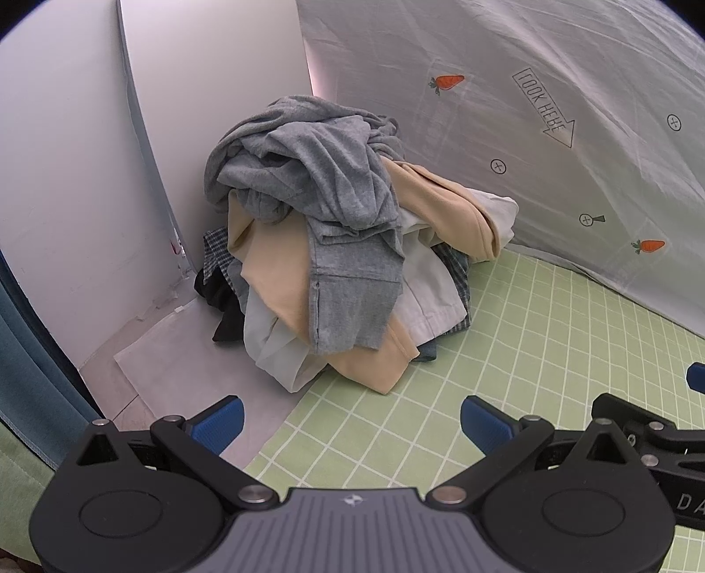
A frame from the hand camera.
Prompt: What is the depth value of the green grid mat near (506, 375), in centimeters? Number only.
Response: 36.5

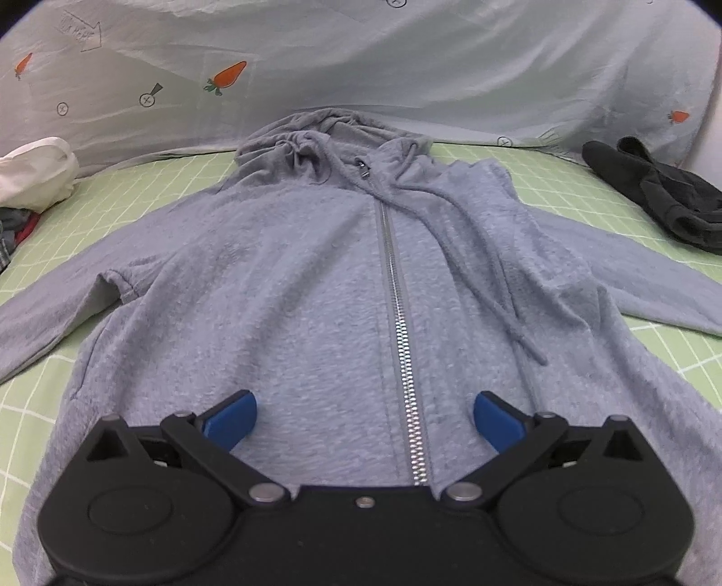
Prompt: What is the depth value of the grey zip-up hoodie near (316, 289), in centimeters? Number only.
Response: 20.0

